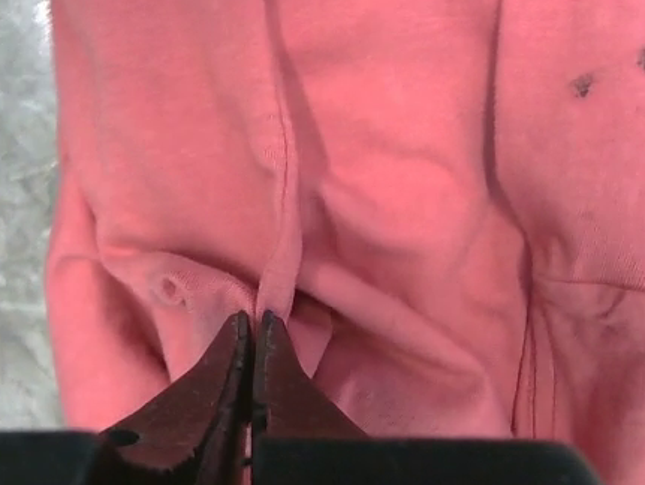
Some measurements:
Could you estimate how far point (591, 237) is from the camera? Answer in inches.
Approx. 6.3 inches
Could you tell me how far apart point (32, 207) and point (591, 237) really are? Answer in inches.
Approx. 6.9 inches
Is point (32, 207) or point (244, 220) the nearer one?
Point (244, 220)
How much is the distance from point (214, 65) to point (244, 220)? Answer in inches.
Approx. 1.7 inches
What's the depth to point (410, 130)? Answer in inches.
Approx. 6.5 inches
